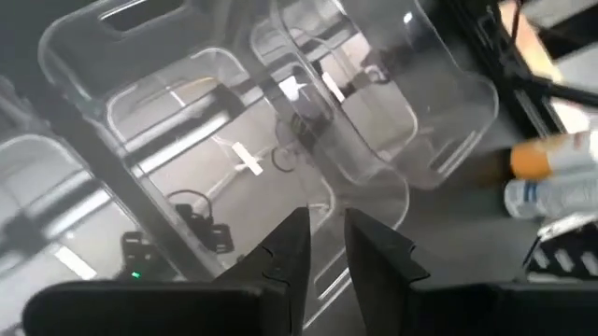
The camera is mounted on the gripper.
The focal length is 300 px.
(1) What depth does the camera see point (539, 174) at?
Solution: roughly 449 mm
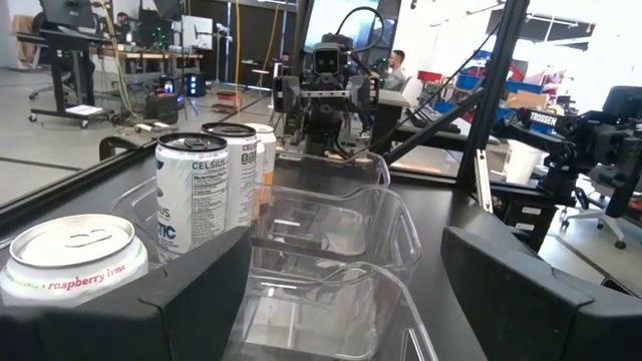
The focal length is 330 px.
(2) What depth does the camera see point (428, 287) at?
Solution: roughly 373 mm
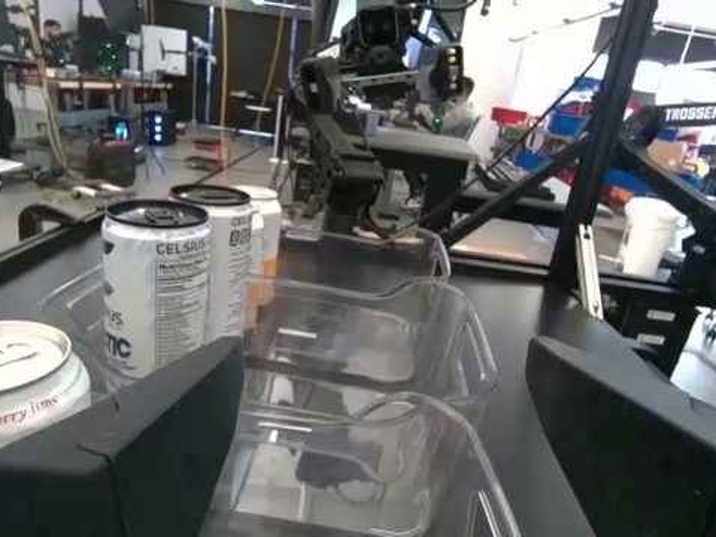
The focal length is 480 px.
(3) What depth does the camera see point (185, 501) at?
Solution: roughly 77 mm
